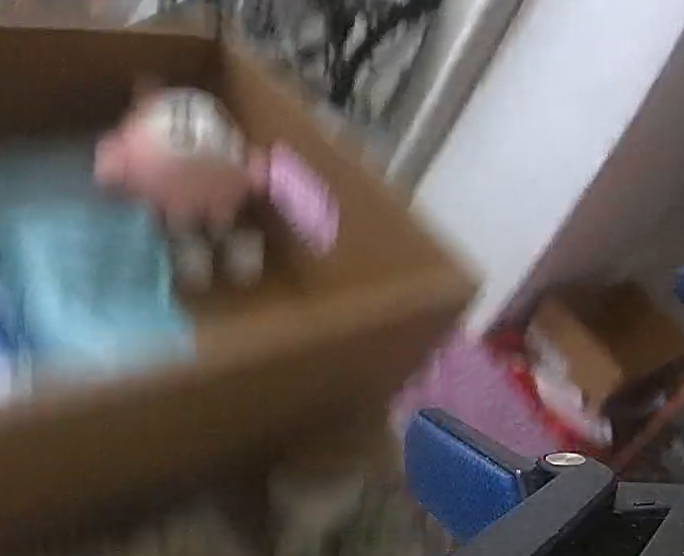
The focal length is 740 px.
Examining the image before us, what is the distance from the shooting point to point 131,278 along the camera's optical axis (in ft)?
1.256

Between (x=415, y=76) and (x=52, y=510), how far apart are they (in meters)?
1.225

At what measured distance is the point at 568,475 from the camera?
9.9 cm

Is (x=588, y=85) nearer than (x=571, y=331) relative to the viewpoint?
Yes

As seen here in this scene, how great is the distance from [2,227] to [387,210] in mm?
214

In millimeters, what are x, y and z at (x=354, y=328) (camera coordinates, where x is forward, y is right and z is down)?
(314, 5, 21)

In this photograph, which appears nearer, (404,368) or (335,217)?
(404,368)

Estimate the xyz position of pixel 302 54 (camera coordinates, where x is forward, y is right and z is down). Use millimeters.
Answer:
(1396, -66, -428)

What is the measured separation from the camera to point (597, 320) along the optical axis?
1287 millimetres

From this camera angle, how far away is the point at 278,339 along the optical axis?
0.282 m

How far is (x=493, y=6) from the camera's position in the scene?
1155 millimetres

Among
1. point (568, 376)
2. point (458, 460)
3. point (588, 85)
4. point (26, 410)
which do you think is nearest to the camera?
point (458, 460)

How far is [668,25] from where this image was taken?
37.76 inches

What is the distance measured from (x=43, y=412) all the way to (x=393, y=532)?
0.653 feet

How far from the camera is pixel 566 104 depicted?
43.65 inches

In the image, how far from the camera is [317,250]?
46.3 centimetres

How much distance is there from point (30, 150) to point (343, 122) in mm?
1073

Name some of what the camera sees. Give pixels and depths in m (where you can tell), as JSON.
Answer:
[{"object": "open cardboard box", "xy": [380, 245], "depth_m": 0.433}, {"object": "teal cloth", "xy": [85, 269]}]
